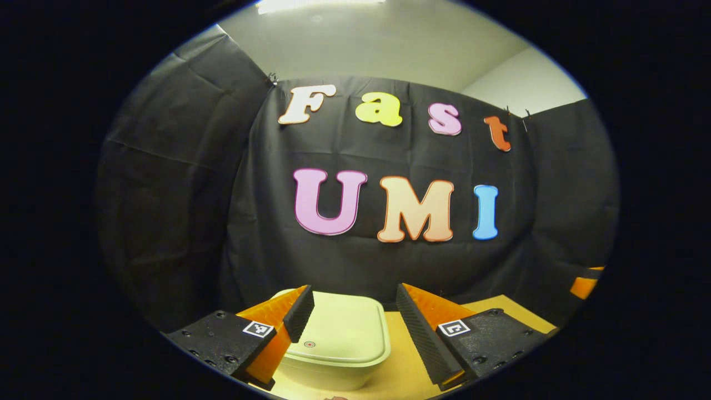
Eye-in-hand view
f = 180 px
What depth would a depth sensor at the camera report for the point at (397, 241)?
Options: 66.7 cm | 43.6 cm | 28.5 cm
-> 66.7 cm
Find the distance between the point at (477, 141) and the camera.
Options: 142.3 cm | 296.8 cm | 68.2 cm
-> 68.2 cm
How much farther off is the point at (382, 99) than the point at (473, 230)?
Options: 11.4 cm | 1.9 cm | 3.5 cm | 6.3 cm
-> 11.4 cm
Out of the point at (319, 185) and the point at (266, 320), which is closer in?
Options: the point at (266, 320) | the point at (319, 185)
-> the point at (266, 320)
